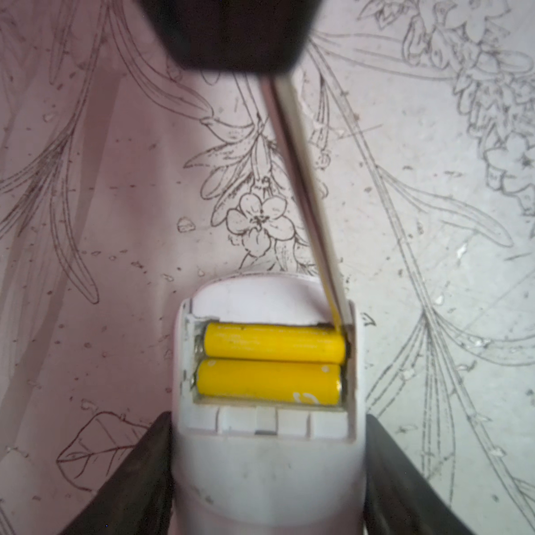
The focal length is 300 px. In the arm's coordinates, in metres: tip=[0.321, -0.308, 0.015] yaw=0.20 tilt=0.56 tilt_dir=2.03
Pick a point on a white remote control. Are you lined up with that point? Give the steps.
White remote control: pixel (267, 467)
Going straight down, the gripper lands at: (263, 435)
Offset right in the picture ≈ 0.003 m
Offset up in the picture ≈ 0.000 m
Picture right, in the arm's axes = (cos(yaw), sin(yaw)) = (cos(0.20), sin(0.20)) = (0.980, 0.199)
Picture up, in the arm's axes = (-sin(yaw), cos(yaw)) = (-0.199, 0.980)
Move = offset right * picture right + offset up * picture up = 0.003 * (0.980, 0.199) + 0.000 * (-0.199, 0.980) = (0.003, 0.001) m
Target = tip + move = (0.321, -0.308) + (0.003, 0.001) = (0.324, -0.307) m
Distance to move = sqrt(0.003^2 + 0.001^2) = 0.003 m
Lined up (within 0.02 m)? 0.003 < 0.02, so yes
